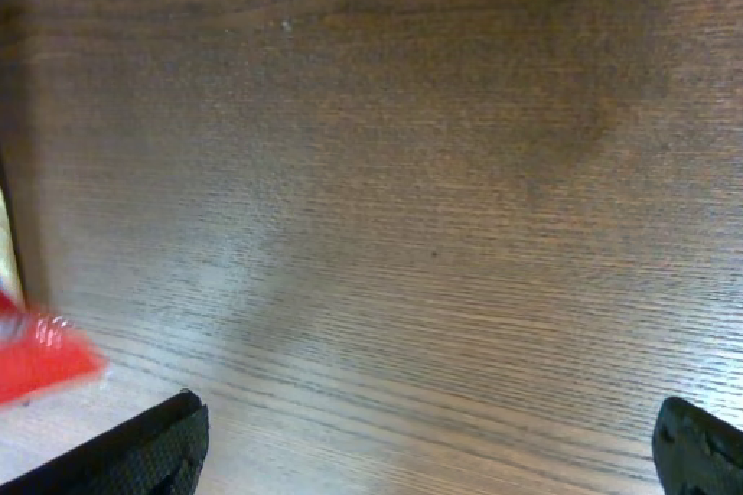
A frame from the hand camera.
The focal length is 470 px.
forward reach from the jaw tips to the packet near 23,357 (m): 0.023
end effector lateral offset to the packet near 23,357 (m): 0.103 left
